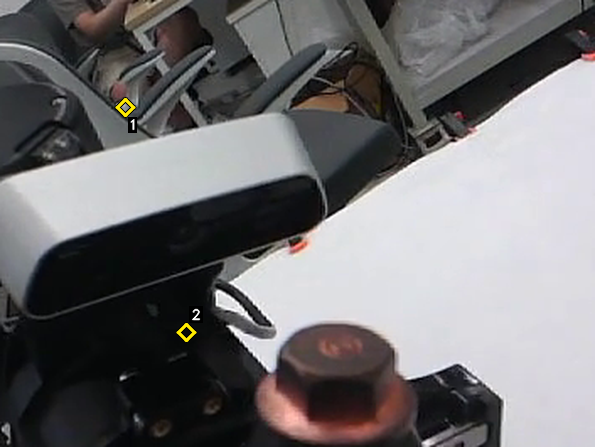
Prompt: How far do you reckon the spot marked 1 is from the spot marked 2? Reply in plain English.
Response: Just about 248 centimeters.

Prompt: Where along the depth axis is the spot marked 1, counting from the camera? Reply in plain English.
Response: I'd estimate 258 centimeters.

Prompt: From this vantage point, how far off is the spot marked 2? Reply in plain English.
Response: 19 centimeters from the camera.

